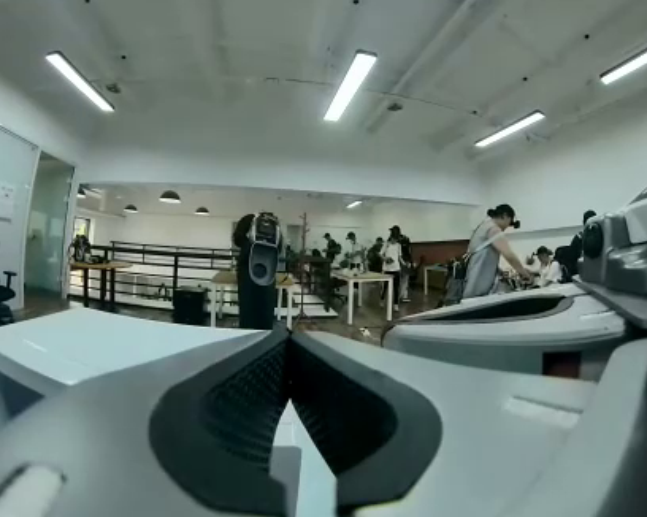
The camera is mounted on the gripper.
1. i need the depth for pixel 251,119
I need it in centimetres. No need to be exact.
Relative to the camera, pixel 251,119 sits at a depth of 332 centimetres.
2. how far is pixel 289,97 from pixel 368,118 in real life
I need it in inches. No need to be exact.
In the real scene, pixel 368,118 and pixel 289,97 are separated by 56 inches, point to point.
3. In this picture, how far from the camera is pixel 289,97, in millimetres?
From the viewpoint of this photo, pixel 289,97 is 3155 millimetres away.
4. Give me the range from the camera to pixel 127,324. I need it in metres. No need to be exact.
In this image, the depth of pixel 127,324 is roughly 0.36 metres.
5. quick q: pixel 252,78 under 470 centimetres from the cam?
Yes
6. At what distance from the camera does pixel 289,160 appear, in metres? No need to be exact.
Measured from the camera, pixel 289,160 is 3.60 metres away.
